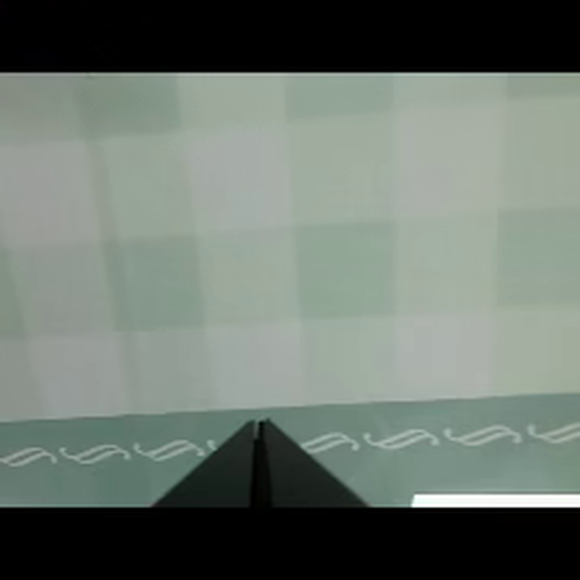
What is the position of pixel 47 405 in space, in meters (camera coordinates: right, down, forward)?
(-0.099, 0.040, 0.288)

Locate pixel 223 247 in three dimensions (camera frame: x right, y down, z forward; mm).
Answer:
(-12, -33, 258)

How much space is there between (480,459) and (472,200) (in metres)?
0.123

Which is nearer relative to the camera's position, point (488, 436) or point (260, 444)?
point (260, 444)

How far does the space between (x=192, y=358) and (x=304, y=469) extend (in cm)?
13.2

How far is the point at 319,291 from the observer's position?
26.1cm

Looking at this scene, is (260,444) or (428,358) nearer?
(260,444)

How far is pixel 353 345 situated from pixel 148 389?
0.098 metres

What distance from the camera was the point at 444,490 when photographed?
292 mm

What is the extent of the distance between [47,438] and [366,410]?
15.6 cm

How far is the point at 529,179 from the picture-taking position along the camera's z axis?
0.792ft

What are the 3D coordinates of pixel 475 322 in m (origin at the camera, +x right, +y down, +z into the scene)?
(0.098, 0.000, 0.262)

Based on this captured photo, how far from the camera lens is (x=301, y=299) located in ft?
0.863

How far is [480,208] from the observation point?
0.807ft

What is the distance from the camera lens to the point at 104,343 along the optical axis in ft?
0.903

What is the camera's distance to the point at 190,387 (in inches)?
11.02

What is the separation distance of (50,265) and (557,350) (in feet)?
0.751

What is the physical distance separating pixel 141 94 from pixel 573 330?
0.209 meters

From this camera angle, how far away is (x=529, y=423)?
0.276 meters

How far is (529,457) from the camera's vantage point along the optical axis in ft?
0.926
